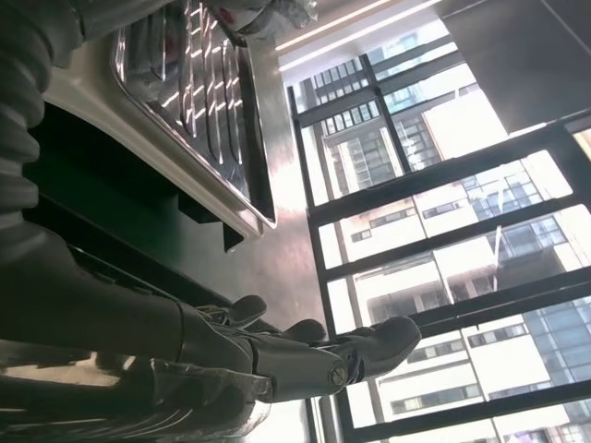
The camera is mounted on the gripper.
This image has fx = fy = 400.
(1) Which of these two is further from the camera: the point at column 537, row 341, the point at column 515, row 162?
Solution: It would be the point at column 515, row 162.
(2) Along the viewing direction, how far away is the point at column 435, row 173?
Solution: Close to 327 centimetres.
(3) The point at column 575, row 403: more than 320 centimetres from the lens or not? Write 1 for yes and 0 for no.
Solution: 0
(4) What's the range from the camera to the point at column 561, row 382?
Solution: Its depth is about 223 centimetres.
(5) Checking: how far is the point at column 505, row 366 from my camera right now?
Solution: Around 240 centimetres.
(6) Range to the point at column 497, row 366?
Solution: It's roughly 242 centimetres from the lens.
